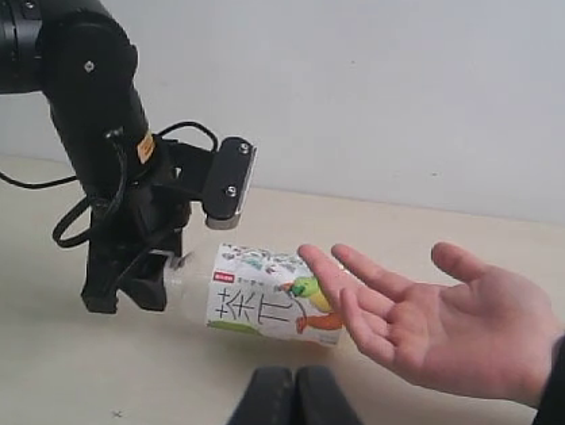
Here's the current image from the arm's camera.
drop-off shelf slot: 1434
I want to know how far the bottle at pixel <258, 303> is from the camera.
About 49.7 cm.

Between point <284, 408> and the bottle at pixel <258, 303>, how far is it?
About 40.1 cm.

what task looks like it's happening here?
A black robot arm seems to be handing something over to, or taking it from, a person's open hand.

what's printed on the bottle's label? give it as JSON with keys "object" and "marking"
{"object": "bottle label", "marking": "large dark characters and colorful pictures on white"}

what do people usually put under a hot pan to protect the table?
A trivet or heat pad

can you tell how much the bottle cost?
Can't tell from the photo

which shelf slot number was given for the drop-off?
The drop-off shelf slot is 1434.

